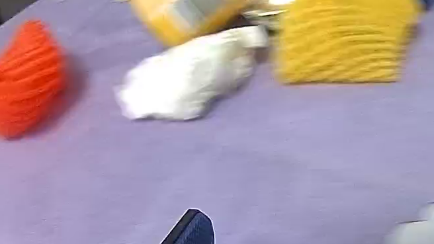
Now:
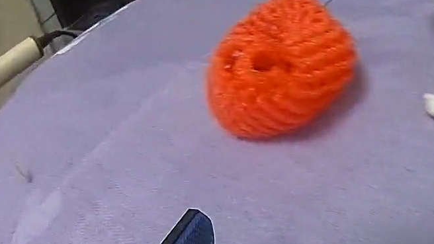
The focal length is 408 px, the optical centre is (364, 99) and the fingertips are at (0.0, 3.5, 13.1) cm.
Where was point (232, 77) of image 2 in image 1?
out of view
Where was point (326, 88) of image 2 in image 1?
[34, 91]
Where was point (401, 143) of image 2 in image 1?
[100, 129]
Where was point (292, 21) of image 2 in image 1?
[20, 44]
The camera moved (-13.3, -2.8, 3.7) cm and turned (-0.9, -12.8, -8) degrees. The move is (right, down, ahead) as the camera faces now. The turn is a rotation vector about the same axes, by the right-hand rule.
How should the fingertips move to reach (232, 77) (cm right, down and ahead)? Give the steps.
In image 1: out of view, so can't triangulate
Estimated depth ≈ 17.6 cm
Right of the camera ≈ -5.9 cm
Down from the camera ≈ -1.0 cm
Offset = (right, down, depth) - fingertips = (-5.9, -1.0, 17.6) - (0.0, 3.5, 13.1) = (-5.9, -4.5, 4.5) cm
Would closing now pinch that exact spot? no
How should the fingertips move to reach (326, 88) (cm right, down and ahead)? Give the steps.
In image 1: (34, 91)
Lens distortion: too large to triangulate
Estimated depth ≈ 18.7 cm
Right of the camera = (x - centre x) · depth / focal length = (326 - 364) · 18.7 / 408 = -1.7 cm
Down from the camera = (y - centre y) · depth / focal length = (88 - 99) · 18.7 / 408 = -0.5 cm
Offset = (right, down, depth) - fingertips = (-1.7, -0.5, 18.7) - (0.0, 3.5, 13.1) = (-1.7, -4.0, 5.6) cm
Would closing now pinch that exact spot? no
